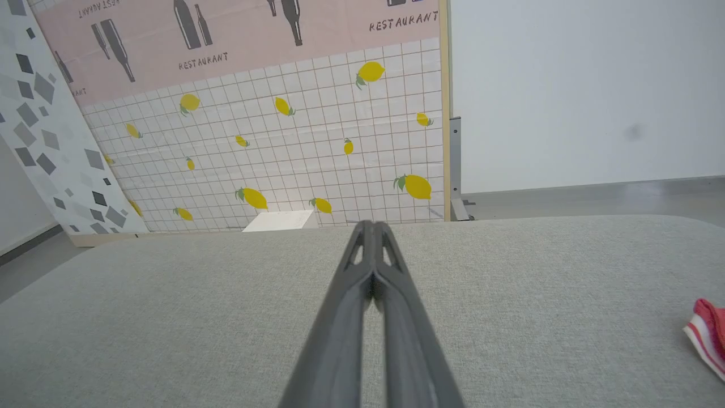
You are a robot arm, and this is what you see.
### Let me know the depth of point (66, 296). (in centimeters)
38.4 cm.

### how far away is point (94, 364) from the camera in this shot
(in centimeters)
26.0 cm.

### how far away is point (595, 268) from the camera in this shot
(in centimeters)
27.8 cm.

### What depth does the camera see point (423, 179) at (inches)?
34.8 in.

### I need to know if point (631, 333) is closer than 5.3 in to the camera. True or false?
False.

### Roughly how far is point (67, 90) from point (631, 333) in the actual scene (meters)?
1.556 m.

